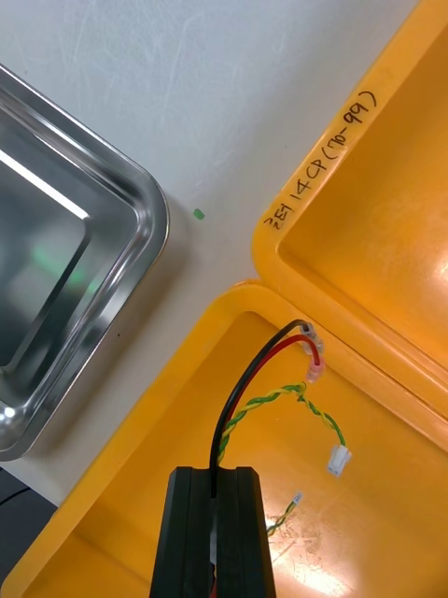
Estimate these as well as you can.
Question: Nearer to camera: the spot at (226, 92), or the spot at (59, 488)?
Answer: spot at (226, 92)

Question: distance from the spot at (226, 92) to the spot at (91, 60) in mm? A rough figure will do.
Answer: 95

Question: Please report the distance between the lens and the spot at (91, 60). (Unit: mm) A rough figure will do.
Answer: 248

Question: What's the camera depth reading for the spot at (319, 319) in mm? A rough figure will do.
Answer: 198

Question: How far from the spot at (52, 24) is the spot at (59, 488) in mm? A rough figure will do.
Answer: 363

